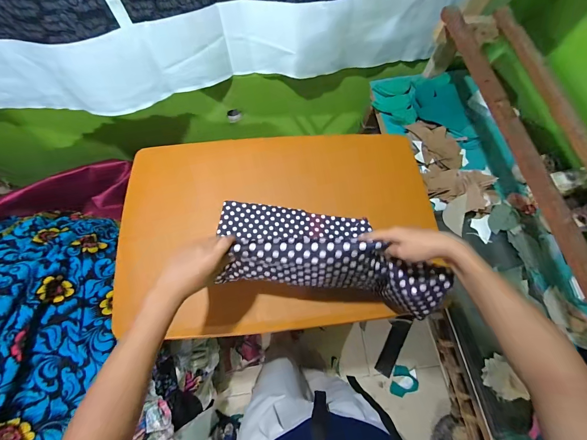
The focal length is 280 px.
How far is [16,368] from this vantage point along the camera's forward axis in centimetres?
55.3

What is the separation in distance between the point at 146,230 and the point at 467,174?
89.2 cm

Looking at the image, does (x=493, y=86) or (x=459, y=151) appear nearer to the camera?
(x=493, y=86)

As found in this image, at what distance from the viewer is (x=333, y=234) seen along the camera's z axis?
26.06 inches

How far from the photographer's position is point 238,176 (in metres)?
0.812

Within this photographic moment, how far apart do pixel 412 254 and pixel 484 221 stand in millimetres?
523

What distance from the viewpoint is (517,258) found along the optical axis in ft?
2.458

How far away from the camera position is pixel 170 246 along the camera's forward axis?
2.290 ft

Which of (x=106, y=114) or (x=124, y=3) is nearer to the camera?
(x=124, y=3)

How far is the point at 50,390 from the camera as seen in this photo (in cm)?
59.6

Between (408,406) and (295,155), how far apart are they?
1122 mm

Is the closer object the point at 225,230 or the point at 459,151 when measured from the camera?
the point at 225,230

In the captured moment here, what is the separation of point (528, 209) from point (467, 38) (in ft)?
1.627

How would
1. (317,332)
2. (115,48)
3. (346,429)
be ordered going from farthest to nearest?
(317,332), (115,48), (346,429)

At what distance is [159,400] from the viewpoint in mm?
681

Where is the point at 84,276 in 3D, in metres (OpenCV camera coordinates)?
(-0.529, 0.143, 0.704)

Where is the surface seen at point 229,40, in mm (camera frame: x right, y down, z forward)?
(-187, -527, 817)

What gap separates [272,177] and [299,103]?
1.694ft

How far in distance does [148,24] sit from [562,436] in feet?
3.590

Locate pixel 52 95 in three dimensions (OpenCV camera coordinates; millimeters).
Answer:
(-734, -380, 847)

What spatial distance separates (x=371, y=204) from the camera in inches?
30.84

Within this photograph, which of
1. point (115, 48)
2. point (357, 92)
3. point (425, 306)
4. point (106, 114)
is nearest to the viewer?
point (425, 306)

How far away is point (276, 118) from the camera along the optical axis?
4.044ft
